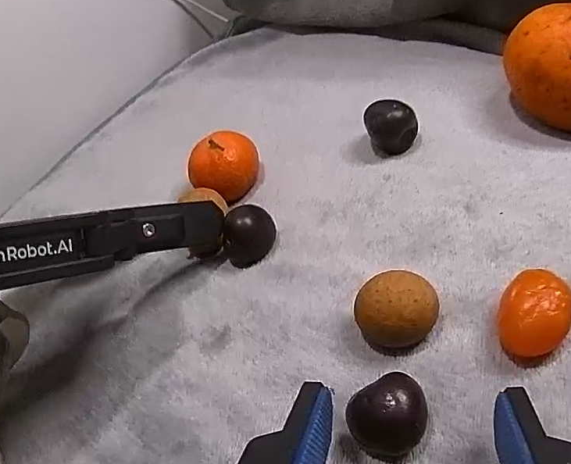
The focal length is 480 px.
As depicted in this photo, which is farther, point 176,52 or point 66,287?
point 176,52

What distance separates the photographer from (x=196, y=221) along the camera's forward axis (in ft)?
0.66

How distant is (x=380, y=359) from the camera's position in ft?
0.49

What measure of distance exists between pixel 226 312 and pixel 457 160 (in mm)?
120

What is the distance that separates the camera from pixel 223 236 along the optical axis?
0.676 feet

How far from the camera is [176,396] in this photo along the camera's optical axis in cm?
16.7

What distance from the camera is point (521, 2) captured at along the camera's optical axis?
0.24m

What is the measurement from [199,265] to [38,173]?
0.24m

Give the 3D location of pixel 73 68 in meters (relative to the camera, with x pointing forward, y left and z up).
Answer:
(0.359, 0.183, 0.135)

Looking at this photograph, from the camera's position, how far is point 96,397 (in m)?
0.18

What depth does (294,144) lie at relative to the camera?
0.26m

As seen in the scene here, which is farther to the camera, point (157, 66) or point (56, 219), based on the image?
point (157, 66)

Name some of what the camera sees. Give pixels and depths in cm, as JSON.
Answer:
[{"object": "dark plum", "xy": [387, 413], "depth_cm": 12.0}, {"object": "blanket", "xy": [483, 205], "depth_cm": 18.2}]

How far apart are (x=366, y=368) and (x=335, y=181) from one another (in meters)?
0.10

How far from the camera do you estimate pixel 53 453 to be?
16.7cm

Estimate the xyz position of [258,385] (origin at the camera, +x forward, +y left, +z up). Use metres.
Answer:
(0.159, 0.011, -0.052)

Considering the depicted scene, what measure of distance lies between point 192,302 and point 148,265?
42 millimetres
